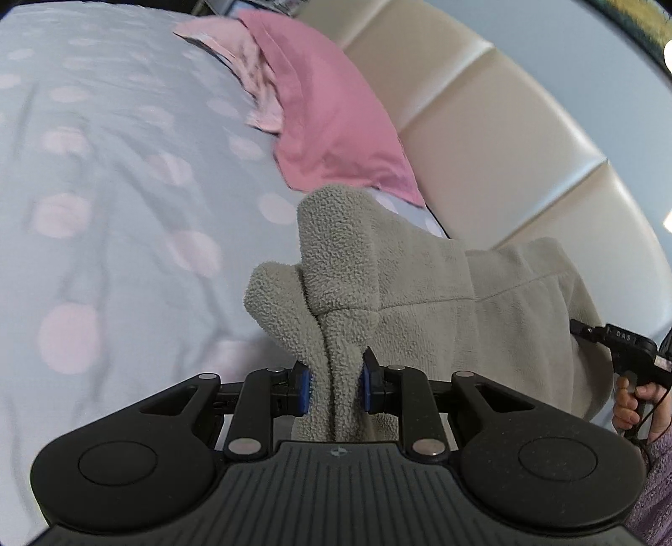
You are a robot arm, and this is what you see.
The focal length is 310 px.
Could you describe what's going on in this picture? A black gripper is holding up a soft, fleecy garment or cloth over a bed with spotted bedding. At the right, a person's hand holds another black device close to the far end of the cloth. Pillows and a padded headboard are visible behind it.
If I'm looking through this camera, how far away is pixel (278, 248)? 17.0 inches.
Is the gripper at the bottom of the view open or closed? Closed on the fabric
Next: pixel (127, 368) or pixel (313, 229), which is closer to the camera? I'd say pixel (313, 229).
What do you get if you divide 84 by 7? It's 12
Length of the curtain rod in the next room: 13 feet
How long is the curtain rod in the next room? The curtain rod in the next room is 13 feet long.
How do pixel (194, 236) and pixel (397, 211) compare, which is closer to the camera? That would be pixel (194, 236).
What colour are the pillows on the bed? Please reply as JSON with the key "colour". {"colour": "pink"}
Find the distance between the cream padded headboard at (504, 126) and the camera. Approximately 27.2 inches.
